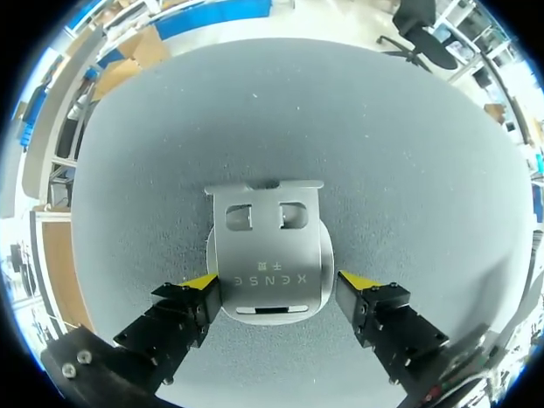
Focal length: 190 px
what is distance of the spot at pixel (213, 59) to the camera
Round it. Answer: It's about 13 cm away.
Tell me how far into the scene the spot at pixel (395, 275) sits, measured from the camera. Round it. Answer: It's about 11 cm away.
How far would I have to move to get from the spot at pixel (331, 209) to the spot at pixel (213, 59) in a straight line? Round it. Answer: I'd say 18 cm.
